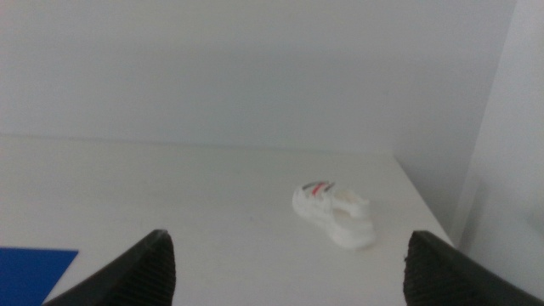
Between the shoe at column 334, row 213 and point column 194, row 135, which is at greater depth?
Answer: Point column 194, row 135.
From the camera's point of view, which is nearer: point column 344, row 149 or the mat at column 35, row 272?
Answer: The mat at column 35, row 272.
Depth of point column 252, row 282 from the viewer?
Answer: About 364mm.
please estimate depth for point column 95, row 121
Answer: About 644mm.
